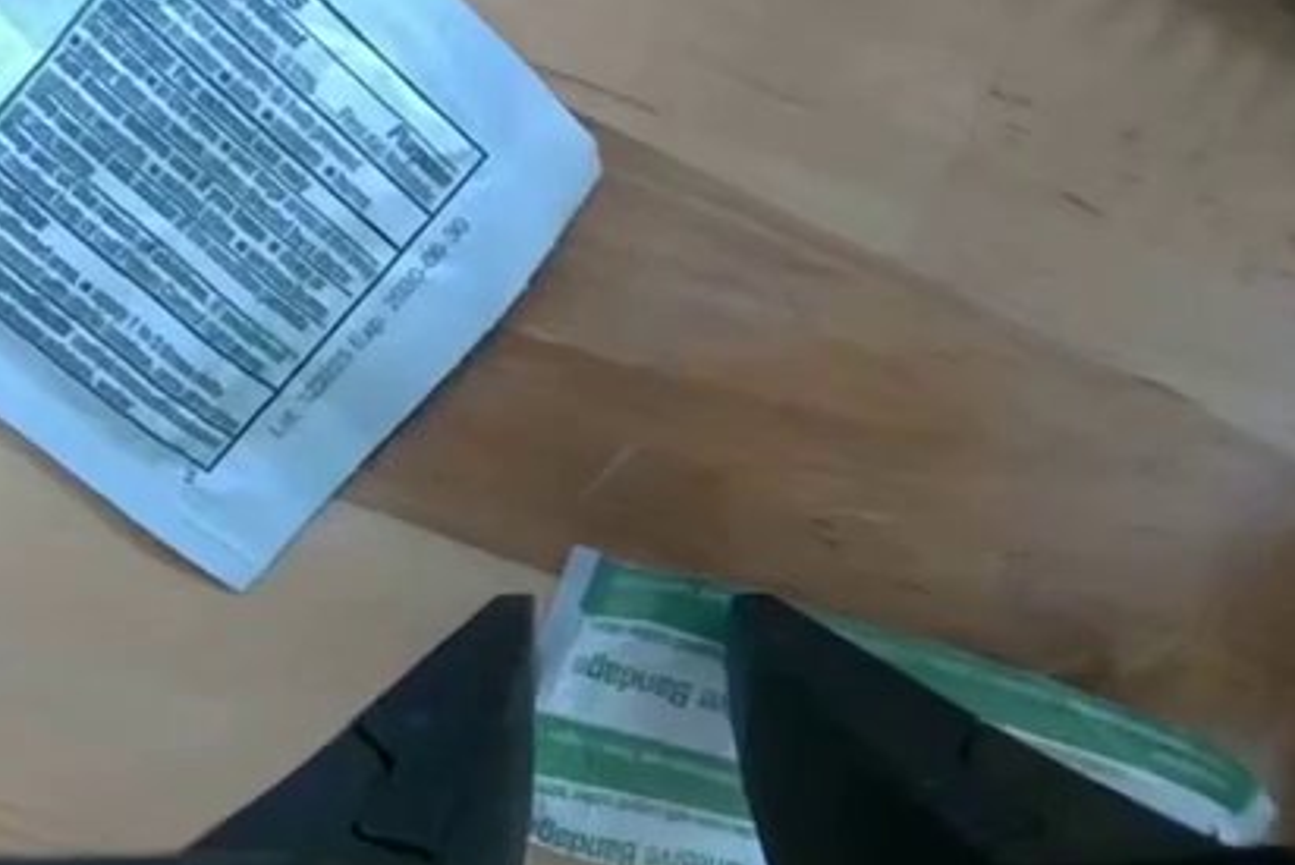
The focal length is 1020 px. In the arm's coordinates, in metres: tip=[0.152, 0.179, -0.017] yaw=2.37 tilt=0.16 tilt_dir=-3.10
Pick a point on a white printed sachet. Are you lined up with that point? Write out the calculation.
White printed sachet: pixel (199, 221)
Spot straight below the gripper: (636, 615)
Gap right in the image ≈ -0.045 m
Gap up in the image ≈ 0.043 m
Image right, in the arm's axes = (cos(yaw), sin(yaw)) = (cos(2.37), sin(2.37)) = (-0.717, 0.697)
Image up, in the arm's axes = (-sin(yaw), cos(yaw)) = (-0.697, -0.717)
Move = gap right × image right + gap up × image up = -0.045 × (-0.717, 0.697) + 0.043 × (-0.697, -0.717) = (0.002, -0.062) m
Goal = tip + move = (0.152, 0.179) + (0.002, -0.062) = (0.154, 0.117) m
Distance to move = √(0.002² + (-0.062)²) = 0.062 m
Lined up (within 0.02 m)? 0.062 ≥ 0.02, so no
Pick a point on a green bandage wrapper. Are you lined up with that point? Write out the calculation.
Green bandage wrapper: pixel (1095, 737)
Spot straight below the gripper: (636, 615)
Gap right in the image ≈ 0.057 m
Gap up in the image ≈ -0.018 m
Image right, in the arm's axes = (cos(yaw), sin(yaw)) = (cos(2.37), sin(2.37)) = (-0.717, 0.697)
Image up, in the arm's axes = (-sin(yaw), cos(yaw)) = (-0.697, -0.717)
Move = gap right × image right + gap up × image up = 0.057 × (-0.717, 0.697) + (-0.018) × (-0.697, -0.717) = (-0.028, 0.053) m
Goal = tip + move = (0.152, 0.179) + (-0.028, 0.053) = (0.124, 0.232) m
Distance to move = √((-0.028)² + 0.053²) = 0.060 m
Lined up (within 0.02 m)? 0.060 ≥ 0.02, so no
